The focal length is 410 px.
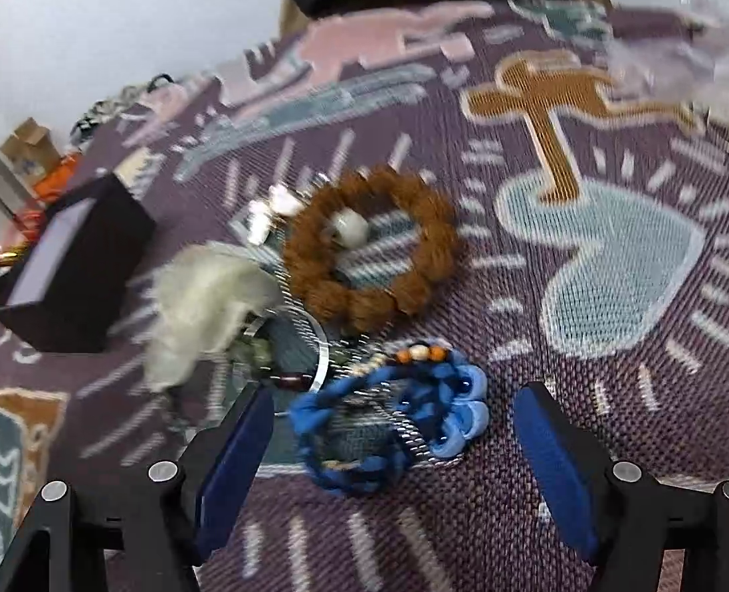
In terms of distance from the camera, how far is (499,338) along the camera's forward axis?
163 millimetres

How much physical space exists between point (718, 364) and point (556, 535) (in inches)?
3.79

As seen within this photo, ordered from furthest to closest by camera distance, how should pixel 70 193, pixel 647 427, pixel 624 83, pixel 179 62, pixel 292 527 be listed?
pixel 179 62, pixel 70 193, pixel 624 83, pixel 292 527, pixel 647 427

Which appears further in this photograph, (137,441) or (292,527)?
(137,441)

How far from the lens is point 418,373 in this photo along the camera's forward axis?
0.143 meters

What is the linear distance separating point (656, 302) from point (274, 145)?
282 millimetres

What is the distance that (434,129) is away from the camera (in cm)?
25.8

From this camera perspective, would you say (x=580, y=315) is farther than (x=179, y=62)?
No

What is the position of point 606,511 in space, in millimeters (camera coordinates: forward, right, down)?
(61, 46, 42)

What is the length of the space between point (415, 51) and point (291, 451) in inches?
14.19

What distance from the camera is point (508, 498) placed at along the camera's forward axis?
0.126 meters

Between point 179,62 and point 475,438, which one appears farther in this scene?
point 179,62

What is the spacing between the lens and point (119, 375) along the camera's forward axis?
8.49 inches

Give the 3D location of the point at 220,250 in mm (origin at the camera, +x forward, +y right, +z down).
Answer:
(249, -92, -29)

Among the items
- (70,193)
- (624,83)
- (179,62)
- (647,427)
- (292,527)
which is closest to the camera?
(647,427)

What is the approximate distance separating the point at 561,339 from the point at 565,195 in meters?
0.086

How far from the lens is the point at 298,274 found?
0.182 metres

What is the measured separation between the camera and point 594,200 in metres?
0.187

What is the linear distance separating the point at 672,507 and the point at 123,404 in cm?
24.8

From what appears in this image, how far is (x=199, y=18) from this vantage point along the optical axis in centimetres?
136.7

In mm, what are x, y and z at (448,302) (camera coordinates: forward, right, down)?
(181, 37, 3)

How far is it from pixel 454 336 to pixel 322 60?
34.7 cm

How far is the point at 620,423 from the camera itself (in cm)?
12.6
